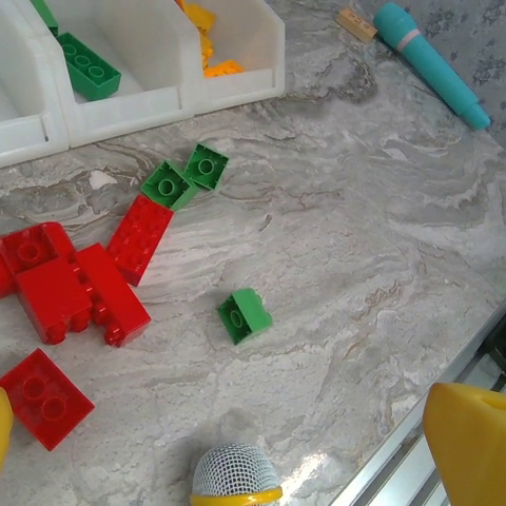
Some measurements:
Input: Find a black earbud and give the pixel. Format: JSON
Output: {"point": null}
Input: What is the lateral distance, with direction, from the gripper tips to the red brick seen at 43,397? (Unit: centimetres) Format: JSON Use signs: + is right.
Output: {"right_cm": -9.5}
Input: Locate a lone green brick and estimate the distance from the camera (centimetres). Format: JSON
Output: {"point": [242, 313], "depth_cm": 28.9}
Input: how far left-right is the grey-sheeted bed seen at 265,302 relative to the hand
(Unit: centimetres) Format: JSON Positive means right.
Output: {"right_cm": null}
